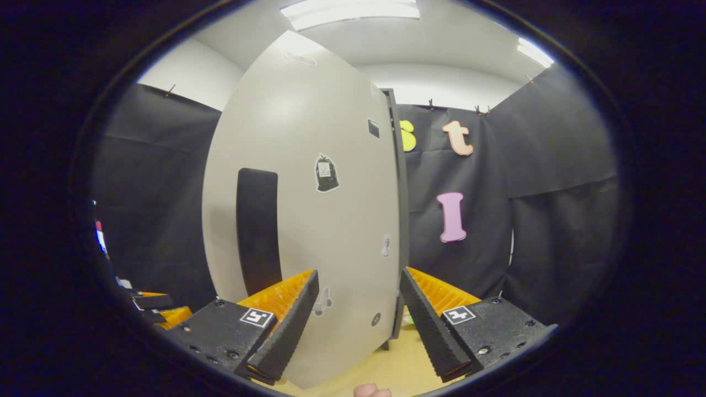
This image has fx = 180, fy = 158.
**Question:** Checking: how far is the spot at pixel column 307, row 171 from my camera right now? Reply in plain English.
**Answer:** Somewhere near 19.7 centimeters.

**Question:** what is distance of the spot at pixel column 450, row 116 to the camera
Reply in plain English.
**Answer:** 88.0 centimeters, roughly.

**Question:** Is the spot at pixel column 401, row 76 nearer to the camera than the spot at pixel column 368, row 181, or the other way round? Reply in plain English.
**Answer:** The spot at pixel column 368, row 181, it seems.

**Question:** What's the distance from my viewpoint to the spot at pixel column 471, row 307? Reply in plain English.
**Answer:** Close to 6.3 centimeters.

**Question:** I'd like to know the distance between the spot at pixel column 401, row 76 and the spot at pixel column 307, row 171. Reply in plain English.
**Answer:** It comes to 143.6 centimeters.

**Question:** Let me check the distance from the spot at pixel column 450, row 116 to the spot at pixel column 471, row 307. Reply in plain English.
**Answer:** The distance is about 120.2 centimeters.

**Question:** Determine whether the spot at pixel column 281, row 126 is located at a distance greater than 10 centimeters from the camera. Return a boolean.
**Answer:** true

